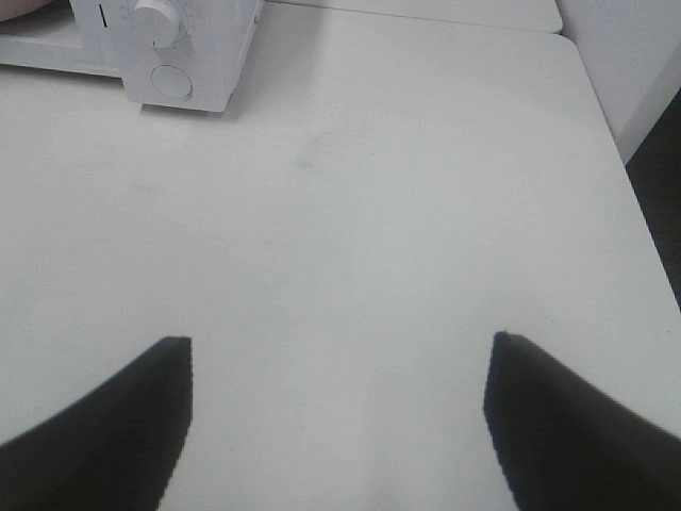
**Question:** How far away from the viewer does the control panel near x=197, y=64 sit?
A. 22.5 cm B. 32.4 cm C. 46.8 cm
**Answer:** C.

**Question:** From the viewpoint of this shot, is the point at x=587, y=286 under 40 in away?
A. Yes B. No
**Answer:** A.

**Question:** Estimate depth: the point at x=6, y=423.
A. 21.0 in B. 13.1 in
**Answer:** B.

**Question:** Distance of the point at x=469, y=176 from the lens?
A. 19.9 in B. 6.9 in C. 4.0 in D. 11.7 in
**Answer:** A.

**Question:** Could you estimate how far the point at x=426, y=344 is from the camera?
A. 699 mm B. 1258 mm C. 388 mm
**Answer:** C.

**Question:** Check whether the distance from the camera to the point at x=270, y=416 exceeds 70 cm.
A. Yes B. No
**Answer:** B.

